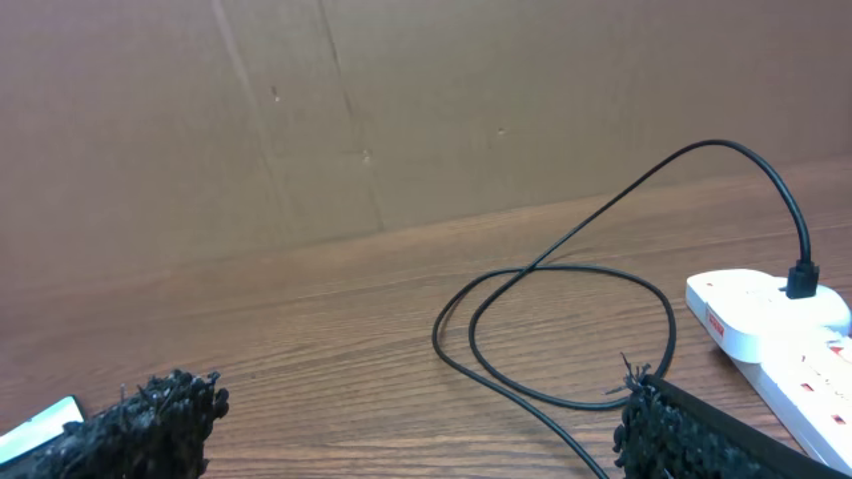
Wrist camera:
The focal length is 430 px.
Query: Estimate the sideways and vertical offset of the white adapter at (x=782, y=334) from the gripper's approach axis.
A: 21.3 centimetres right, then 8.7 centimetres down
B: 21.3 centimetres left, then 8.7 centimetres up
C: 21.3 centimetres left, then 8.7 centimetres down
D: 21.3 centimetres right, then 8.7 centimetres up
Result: A
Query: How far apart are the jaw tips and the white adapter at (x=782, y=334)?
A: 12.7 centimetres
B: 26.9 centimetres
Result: B
